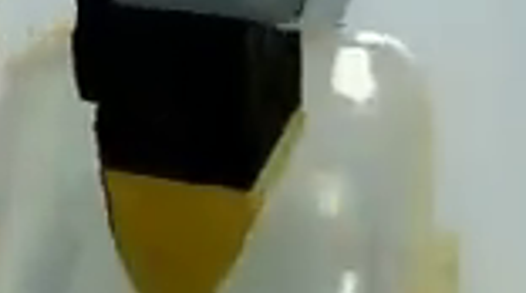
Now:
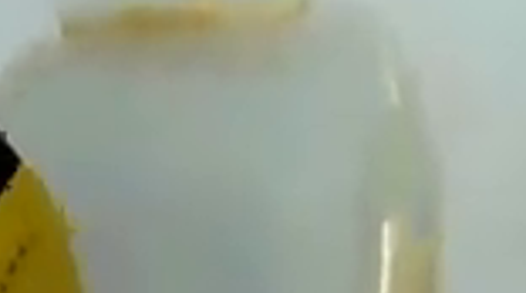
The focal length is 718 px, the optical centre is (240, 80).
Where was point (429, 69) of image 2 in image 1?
[431, 102]
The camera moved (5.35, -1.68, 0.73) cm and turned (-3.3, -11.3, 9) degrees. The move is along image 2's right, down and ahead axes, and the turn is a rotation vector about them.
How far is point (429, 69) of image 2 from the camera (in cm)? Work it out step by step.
Match in image 1: (431, 102)
Lens distortion: small
With the camera's turn undone = (431, 102) rotated by (3.3, 11.3, -9) degrees = (591, 17)
Parallax in x = 591 - 429 = 162 px
Pixels from centre = 591 - 240 = 351 px
Depth = (focal length · move right - pixels from centre · move ahead) / parallax = (718 · 5.35 - 351 · 0.73) / 162 = (3841.3 - 256.23) / 162 = 3585.07 / 162 = 22.1 cm
